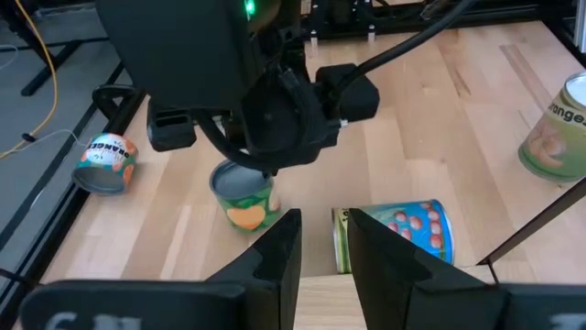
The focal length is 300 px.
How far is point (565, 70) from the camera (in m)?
0.438
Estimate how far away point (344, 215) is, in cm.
26.9
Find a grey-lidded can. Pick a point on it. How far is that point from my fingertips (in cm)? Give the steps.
Where the fingertips would meet: pixel (323, 220), depth ≈ 11.0 cm
Grey-lidded can: pixel (241, 186), depth ≈ 29.7 cm
Forward = object depth − fingertip depth = 29.7 − 11.0 = 18.7 cm
Right of the fingertips ≈ -6.4 cm
Down from the fingertips ≈ -0.1 cm
Straight-line distance = √(forward² + right² + down²) = √(18.7² + (-6.4)² + (-0.1)²) = 19.8 cm
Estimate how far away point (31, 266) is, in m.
0.332
